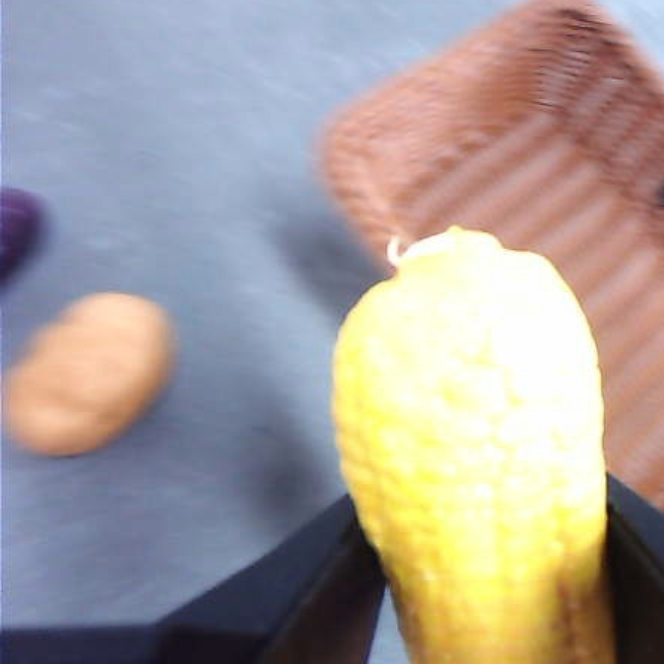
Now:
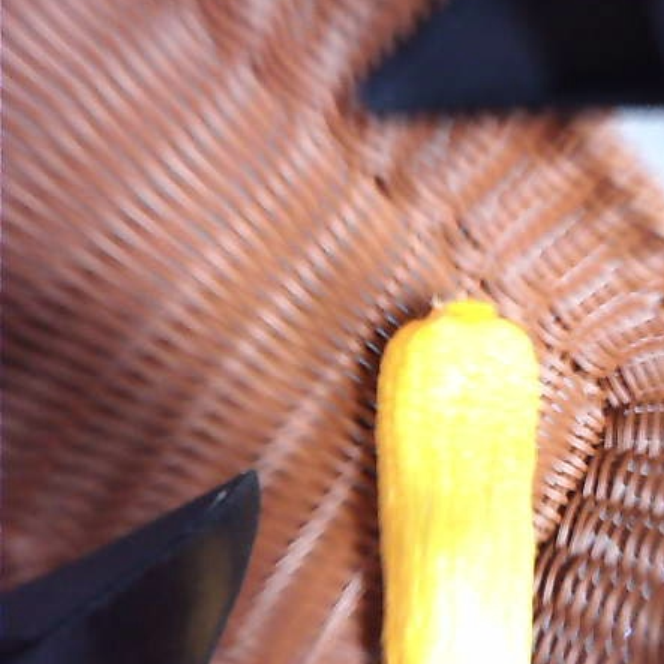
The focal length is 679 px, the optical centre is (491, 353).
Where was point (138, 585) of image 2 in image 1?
on the gripper
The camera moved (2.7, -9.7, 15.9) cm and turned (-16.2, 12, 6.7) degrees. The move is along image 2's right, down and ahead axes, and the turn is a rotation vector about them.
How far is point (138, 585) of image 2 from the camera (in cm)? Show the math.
Match in image 1: it moves with the camera, so can't triangulate
Estimated depth ≈ 7.2 cm
